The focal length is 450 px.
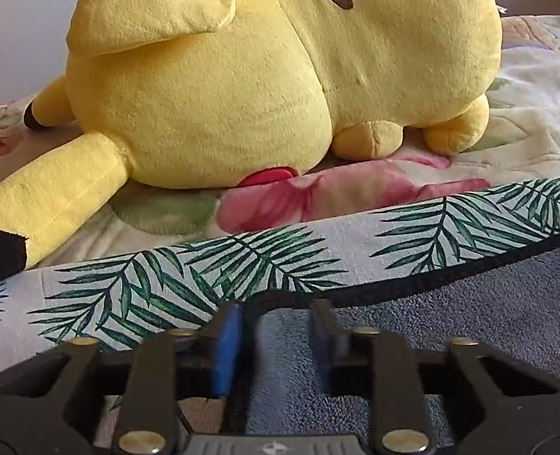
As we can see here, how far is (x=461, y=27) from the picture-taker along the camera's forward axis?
0.312 metres

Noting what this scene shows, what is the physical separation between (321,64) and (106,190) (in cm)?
18.2

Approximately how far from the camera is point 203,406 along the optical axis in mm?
166

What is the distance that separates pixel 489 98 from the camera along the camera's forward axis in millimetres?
440

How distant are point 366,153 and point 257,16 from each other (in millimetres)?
140

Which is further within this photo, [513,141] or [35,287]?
[513,141]

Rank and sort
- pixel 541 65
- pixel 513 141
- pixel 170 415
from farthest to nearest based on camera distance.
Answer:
pixel 541 65
pixel 513 141
pixel 170 415

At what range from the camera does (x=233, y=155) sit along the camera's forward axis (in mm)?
314

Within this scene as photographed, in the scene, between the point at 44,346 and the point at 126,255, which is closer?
the point at 44,346

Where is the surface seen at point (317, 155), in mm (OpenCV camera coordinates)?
(30, -56, 348)

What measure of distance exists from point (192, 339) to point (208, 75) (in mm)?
228

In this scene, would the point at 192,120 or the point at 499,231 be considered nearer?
the point at 499,231

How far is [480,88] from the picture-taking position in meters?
0.350

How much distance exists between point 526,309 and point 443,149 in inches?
8.57

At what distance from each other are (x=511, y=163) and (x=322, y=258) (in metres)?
0.219

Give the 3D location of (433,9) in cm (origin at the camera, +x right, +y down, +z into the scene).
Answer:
(12.2, -17.1, 30.7)

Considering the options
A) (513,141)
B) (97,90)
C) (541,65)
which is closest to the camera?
(97,90)

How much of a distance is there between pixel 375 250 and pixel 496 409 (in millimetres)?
182

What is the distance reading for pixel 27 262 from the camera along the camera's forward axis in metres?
0.254

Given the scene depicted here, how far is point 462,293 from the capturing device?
205mm

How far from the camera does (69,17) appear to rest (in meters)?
1.136

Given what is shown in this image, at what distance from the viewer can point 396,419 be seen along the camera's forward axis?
6.7cm

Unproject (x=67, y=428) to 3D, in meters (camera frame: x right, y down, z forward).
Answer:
(-0.034, 0.033, 0.061)
